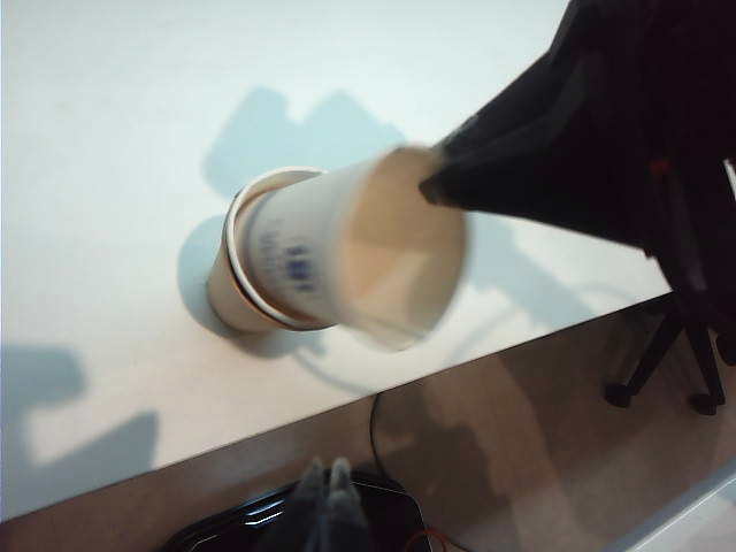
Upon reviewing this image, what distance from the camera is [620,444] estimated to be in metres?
1.653

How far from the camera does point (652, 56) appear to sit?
0.145m

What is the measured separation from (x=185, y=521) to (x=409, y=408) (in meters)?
0.570

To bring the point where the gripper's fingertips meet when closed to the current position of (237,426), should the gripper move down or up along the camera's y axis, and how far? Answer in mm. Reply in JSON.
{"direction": "down", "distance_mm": 48}

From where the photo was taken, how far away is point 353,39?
40.6cm

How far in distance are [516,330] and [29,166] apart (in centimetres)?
34.2

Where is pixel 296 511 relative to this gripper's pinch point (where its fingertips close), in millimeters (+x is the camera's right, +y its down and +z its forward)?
(-4, 0, -10)

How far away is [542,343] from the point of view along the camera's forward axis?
5.254ft

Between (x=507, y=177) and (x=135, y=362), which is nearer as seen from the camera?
(x=507, y=177)

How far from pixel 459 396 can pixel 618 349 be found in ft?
2.190

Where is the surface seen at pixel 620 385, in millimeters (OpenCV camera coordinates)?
(775, 347, 1678)

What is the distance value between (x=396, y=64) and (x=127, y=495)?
0.974 meters

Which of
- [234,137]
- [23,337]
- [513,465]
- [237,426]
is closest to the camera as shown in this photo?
[23,337]

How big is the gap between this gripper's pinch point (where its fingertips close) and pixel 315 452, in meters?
1.170

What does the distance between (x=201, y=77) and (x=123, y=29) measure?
5.2 cm

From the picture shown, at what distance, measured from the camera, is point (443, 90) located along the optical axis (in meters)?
0.437

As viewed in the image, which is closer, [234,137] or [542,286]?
[234,137]

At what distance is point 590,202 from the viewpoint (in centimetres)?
17.4

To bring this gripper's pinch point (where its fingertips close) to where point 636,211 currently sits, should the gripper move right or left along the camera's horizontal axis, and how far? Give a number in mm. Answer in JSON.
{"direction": "right", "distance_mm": 83}

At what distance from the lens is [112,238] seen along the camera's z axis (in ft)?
0.971

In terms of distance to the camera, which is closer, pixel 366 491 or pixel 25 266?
pixel 25 266

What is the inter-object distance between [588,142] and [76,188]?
0.880 ft

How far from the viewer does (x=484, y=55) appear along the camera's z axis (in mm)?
470

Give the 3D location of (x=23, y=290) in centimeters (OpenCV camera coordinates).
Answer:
(-18.3, 0.7, 27.1)

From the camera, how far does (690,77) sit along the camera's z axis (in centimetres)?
14.2

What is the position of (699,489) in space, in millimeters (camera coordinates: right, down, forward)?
(293, 193, 476)

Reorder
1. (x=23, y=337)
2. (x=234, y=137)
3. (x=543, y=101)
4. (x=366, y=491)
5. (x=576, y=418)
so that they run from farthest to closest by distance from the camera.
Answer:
(x=576, y=418), (x=366, y=491), (x=234, y=137), (x=23, y=337), (x=543, y=101)
